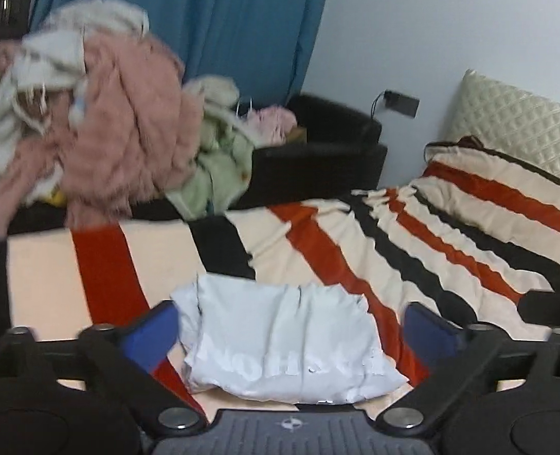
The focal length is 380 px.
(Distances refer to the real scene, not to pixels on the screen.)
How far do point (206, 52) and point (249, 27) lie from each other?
272 mm

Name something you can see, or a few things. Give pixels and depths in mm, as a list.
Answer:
- white shirt [289, 350]: 479 mm
- black seat [320, 160]: 1403 mm
- striped blanket [93, 273]: 543 mm

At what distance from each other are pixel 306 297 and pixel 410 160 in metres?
1.281

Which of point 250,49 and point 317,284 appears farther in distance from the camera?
point 250,49

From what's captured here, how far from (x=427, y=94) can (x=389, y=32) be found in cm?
37.3

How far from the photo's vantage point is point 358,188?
1661 millimetres

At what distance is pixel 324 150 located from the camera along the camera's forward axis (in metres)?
1.412

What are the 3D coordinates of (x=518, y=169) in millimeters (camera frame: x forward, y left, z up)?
(1084, -784, 185)

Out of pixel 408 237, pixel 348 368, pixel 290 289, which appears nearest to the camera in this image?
pixel 348 368

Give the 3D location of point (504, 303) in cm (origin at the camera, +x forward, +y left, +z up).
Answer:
(73.7, -49.5, -17.2)

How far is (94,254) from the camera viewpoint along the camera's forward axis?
57.4cm

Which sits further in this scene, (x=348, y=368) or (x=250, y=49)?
(x=250, y=49)

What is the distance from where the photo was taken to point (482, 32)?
1.253 metres

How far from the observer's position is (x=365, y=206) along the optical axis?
0.955m

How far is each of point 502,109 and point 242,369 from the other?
4.221 feet

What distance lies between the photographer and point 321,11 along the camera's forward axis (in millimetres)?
1888

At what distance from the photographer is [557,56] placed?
104.1cm

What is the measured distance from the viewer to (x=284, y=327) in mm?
517
